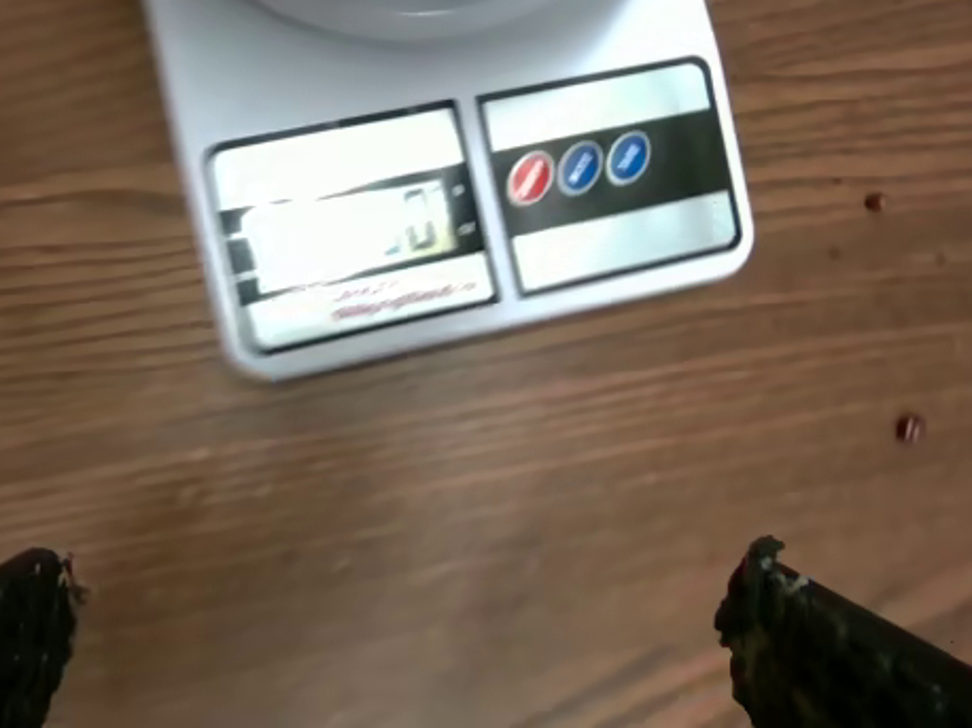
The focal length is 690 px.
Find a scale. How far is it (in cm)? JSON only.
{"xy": [461, 162], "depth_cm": 18.6}
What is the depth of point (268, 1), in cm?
17.2
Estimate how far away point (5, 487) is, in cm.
18.3
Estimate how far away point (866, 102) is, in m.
0.22
